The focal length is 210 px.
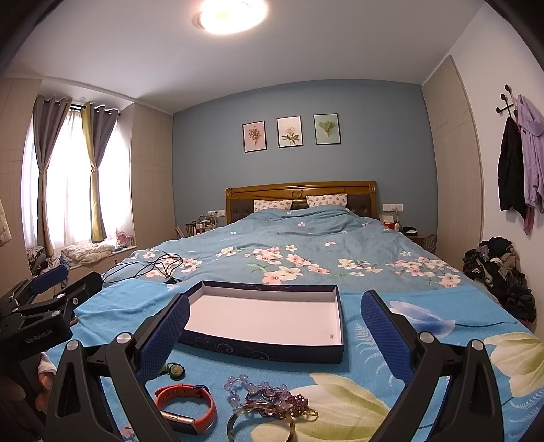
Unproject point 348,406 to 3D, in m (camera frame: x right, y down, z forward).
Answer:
(0.079, 0.187, 0.141)

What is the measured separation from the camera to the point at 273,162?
8.225 feet

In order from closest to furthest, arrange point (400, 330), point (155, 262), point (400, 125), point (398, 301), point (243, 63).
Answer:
point (400, 330)
point (398, 301)
point (155, 262)
point (243, 63)
point (400, 125)

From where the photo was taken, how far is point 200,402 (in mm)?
157

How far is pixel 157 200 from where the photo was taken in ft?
8.589

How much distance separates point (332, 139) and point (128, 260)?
7.647ft

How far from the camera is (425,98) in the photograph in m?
1.812

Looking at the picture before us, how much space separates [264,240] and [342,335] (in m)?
0.932

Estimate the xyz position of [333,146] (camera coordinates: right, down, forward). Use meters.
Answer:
(0.711, -0.877, 2.297)

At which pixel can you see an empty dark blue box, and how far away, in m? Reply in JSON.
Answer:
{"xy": [266, 345], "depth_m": 0.231}

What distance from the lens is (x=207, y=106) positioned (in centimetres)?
266.1

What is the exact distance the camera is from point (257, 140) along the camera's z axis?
2529mm

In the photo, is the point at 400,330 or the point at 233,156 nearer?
the point at 400,330

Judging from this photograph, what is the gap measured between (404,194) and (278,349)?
250.4cm

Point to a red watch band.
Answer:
(185,407)

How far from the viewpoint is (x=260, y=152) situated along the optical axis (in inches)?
99.94

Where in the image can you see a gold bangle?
[261,424]

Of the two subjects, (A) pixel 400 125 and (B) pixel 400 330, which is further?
(A) pixel 400 125

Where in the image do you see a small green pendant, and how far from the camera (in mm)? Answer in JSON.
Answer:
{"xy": [173, 371], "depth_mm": 195}

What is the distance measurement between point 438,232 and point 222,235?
8.068ft

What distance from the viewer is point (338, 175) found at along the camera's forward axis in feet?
7.617
